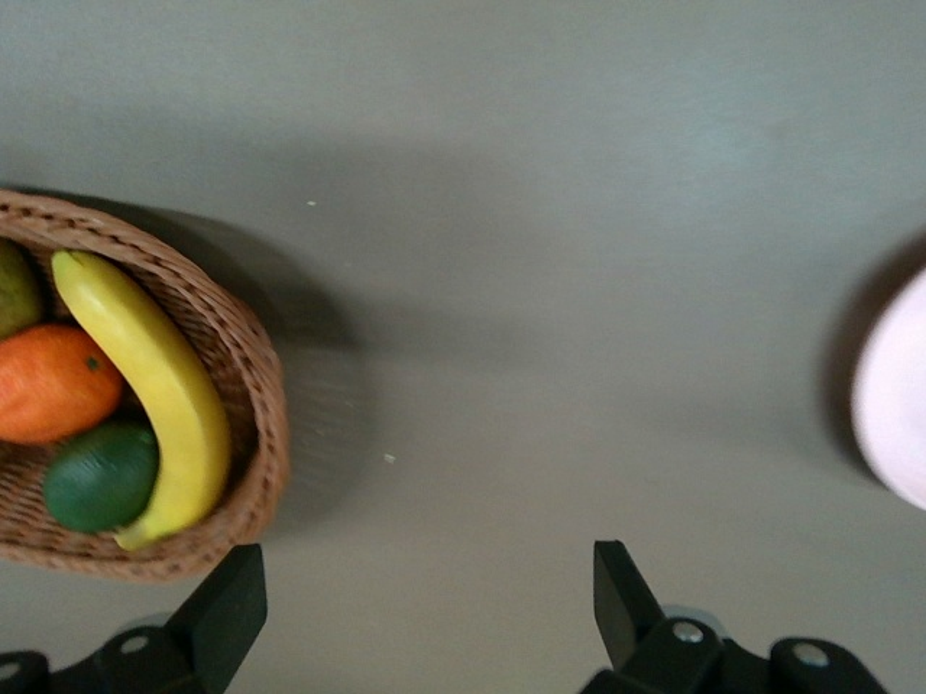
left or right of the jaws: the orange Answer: left
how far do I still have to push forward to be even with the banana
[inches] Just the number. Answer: 6.6
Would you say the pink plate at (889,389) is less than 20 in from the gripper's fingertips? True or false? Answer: True.
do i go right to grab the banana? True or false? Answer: False.
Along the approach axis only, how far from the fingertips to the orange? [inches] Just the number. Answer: 6.6
